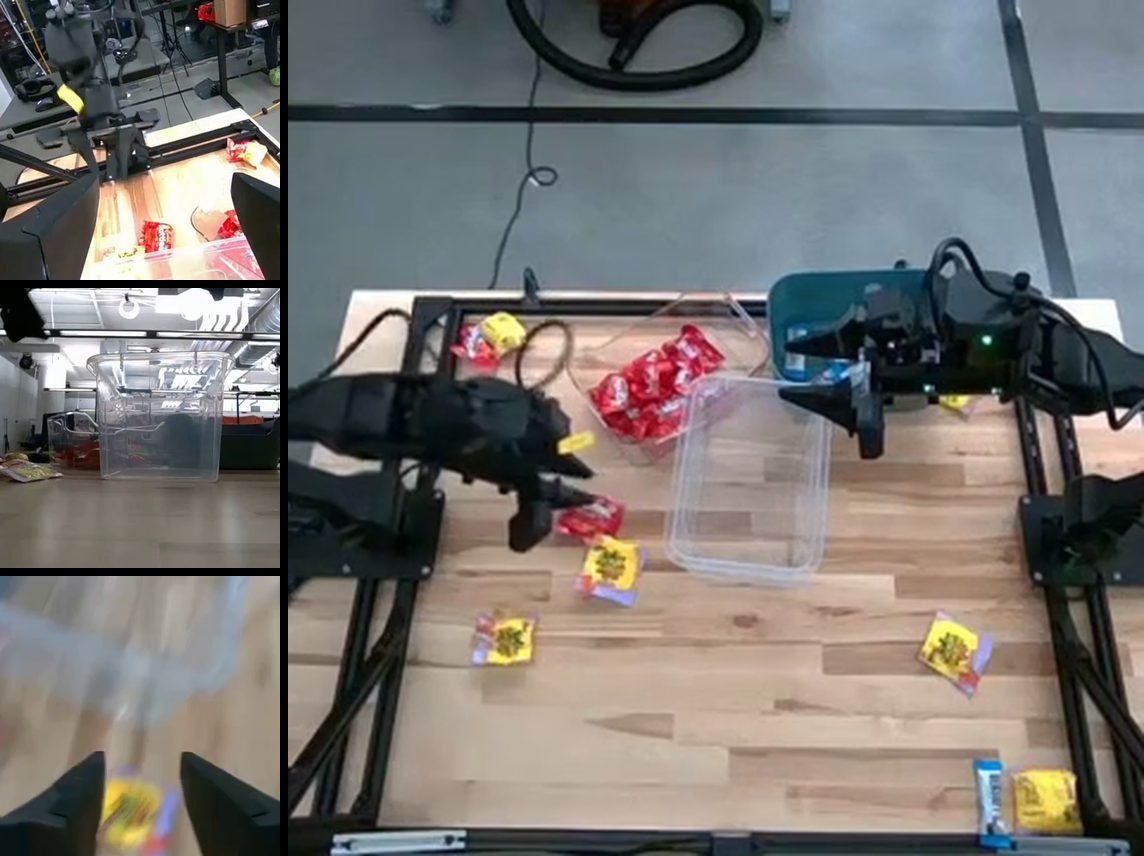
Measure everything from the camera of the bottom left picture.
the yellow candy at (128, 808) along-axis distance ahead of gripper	0.15 meters
